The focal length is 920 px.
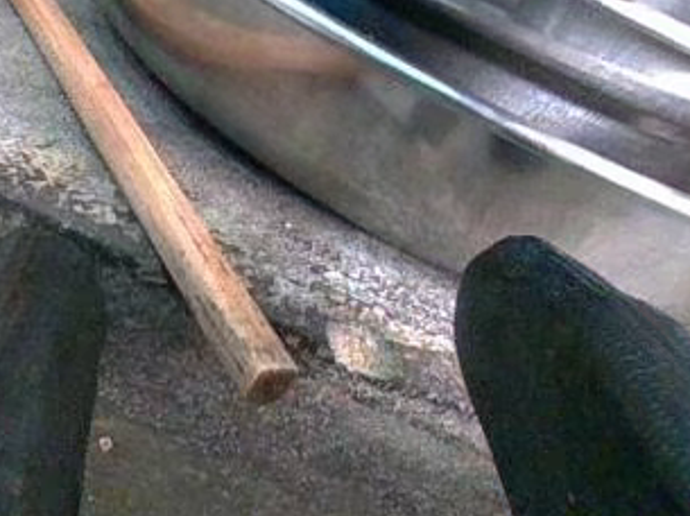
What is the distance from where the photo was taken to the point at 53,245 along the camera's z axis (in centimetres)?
9.9

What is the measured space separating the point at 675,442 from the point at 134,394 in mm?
67

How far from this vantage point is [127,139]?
113 mm

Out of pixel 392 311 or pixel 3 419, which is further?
pixel 392 311

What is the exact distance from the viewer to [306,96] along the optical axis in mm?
118

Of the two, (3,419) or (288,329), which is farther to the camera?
(288,329)

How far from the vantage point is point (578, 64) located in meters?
0.12

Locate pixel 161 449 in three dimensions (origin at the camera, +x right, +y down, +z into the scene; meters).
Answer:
(-0.024, 0.025, 0.119)

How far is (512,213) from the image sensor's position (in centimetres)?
12.4

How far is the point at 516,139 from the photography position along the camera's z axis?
11.1 cm

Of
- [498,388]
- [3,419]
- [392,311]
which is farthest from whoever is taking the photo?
[392,311]

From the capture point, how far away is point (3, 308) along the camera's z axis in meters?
0.08

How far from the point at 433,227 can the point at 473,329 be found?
2.2cm

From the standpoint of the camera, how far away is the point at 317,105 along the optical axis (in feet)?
0.39

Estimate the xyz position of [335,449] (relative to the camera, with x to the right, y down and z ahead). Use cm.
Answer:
(-0.1, 2.4, 11.8)

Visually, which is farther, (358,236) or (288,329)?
(358,236)

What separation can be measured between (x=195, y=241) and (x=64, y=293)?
0.02 meters

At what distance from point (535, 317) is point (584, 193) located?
33mm

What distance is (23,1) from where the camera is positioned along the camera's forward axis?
136mm

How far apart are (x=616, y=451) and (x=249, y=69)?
7.0cm

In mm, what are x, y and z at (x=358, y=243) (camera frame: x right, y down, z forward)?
(2, -2, 133)

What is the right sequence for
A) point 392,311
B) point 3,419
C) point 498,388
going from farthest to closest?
1. point 392,311
2. point 498,388
3. point 3,419
